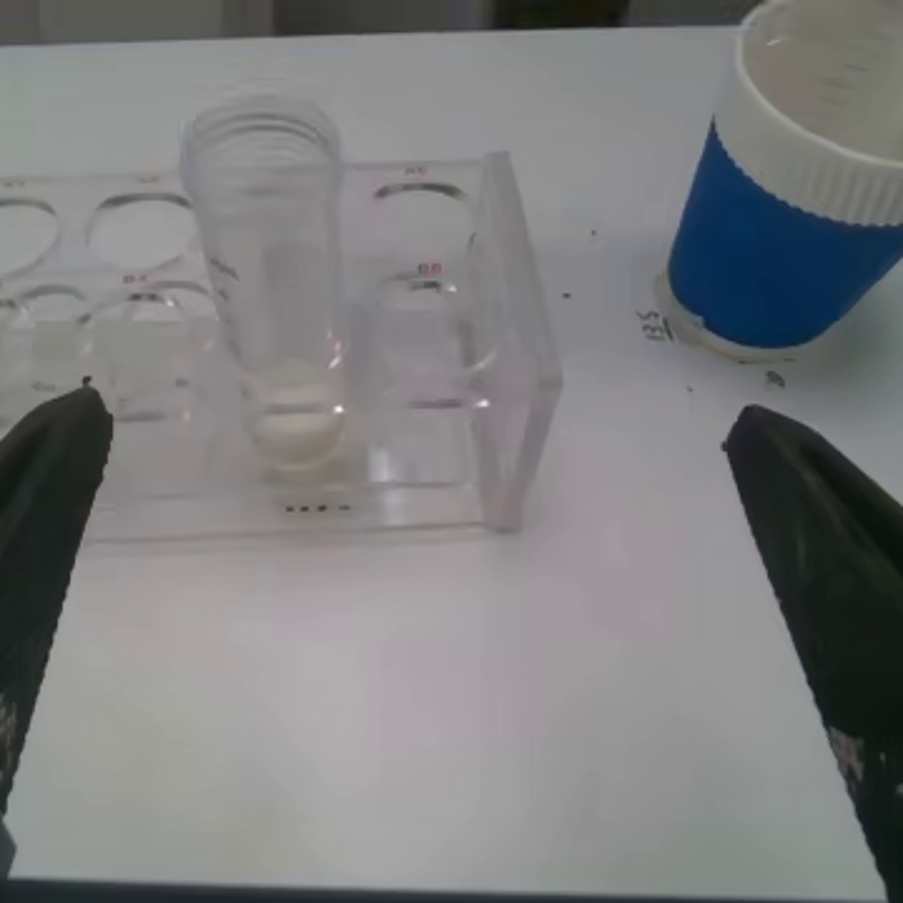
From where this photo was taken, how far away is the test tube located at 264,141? About 16.2 cm
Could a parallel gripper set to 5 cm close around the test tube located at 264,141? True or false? True
